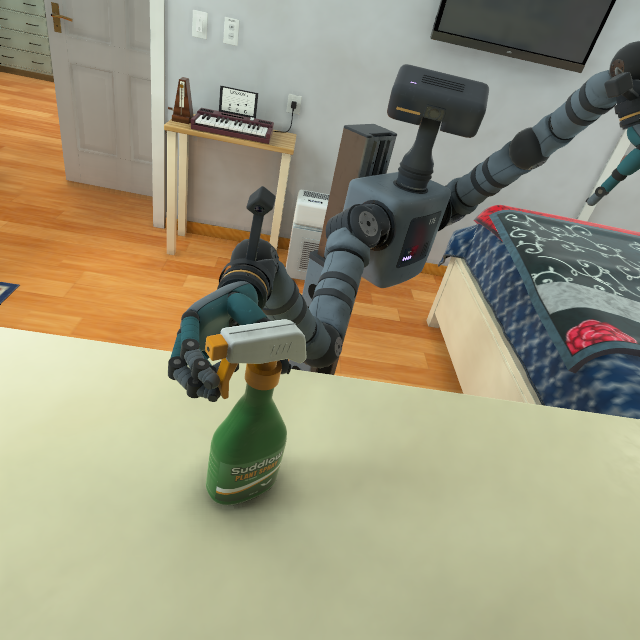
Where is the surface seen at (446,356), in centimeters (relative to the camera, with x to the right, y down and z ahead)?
(66.7, 19.2, 246.3)

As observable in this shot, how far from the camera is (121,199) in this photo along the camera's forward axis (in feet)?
10.659

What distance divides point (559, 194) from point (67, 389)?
3.048 meters

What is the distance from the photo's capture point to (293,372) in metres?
0.707

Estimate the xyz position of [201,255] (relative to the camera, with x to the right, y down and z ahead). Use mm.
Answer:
(-718, -391, 2834)

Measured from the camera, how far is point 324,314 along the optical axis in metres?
0.836

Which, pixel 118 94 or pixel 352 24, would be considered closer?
pixel 352 24

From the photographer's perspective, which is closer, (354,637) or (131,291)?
(354,637)

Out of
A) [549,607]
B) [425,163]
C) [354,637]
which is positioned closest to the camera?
[354,637]

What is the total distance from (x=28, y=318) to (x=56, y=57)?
5.962ft

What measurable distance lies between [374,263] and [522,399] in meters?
0.893

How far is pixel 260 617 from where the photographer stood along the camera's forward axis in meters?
0.428

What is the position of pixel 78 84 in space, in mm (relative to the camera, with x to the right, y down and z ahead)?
(-1532, -1494, 2965)

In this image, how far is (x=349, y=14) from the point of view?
2.361 meters

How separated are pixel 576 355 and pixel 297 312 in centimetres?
106.0

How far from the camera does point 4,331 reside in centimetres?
66.2

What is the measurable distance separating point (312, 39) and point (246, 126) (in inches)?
22.24

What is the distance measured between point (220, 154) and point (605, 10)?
6.888ft

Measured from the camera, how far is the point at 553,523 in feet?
1.881

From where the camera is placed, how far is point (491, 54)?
8.075ft

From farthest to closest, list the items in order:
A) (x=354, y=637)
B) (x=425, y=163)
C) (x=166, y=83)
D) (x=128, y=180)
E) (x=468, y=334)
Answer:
(x=128, y=180) → (x=166, y=83) → (x=468, y=334) → (x=425, y=163) → (x=354, y=637)

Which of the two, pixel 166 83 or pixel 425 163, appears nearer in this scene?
pixel 425 163

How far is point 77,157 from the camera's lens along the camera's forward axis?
322.3 cm
